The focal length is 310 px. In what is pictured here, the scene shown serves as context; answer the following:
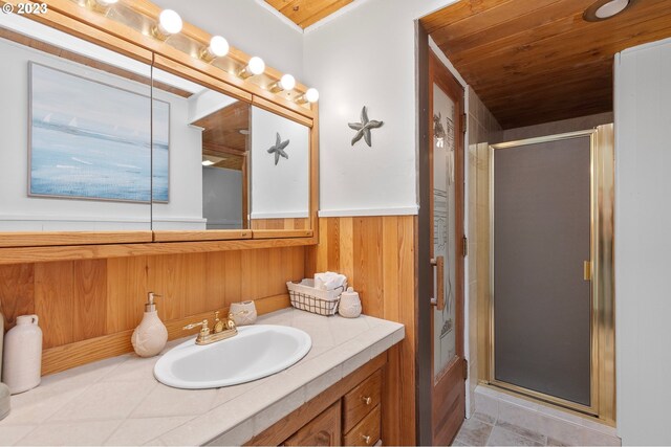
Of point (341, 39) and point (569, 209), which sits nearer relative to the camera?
point (341, 39)

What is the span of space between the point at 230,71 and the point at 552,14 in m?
1.38

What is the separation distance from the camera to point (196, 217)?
118 centimetres

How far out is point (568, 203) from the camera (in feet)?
6.10

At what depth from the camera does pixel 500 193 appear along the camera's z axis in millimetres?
2115

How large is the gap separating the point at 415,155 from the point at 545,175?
45.5 inches

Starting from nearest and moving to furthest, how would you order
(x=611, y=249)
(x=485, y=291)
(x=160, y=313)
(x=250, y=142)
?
(x=160, y=313)
(x=250, y=142)
(x=611, y=249)
(x=485, y=291)

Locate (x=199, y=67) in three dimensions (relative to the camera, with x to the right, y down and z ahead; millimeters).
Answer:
(-521, -600, 1186)

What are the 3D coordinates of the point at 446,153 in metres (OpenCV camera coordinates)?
(0.61, -0.39, 1.71)

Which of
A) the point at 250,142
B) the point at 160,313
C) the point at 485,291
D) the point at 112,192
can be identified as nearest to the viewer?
the point at 112,192

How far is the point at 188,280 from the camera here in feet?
4.05

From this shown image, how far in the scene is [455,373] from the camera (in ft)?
5.78

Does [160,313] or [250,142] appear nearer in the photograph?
[160,313]

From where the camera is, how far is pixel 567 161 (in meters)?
1.87

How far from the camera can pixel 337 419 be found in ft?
3.42

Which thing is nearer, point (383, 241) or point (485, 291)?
point (383, 241)

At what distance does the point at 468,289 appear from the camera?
6.33ft

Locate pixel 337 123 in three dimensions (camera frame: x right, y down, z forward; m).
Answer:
(0.01, -0.52, 1.58)

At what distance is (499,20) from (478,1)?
184 millimetres

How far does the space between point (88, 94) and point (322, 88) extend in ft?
3.40

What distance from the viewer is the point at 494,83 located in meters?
1.96

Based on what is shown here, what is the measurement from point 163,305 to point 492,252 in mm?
1994

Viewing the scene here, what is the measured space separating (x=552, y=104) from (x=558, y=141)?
2.04 ft
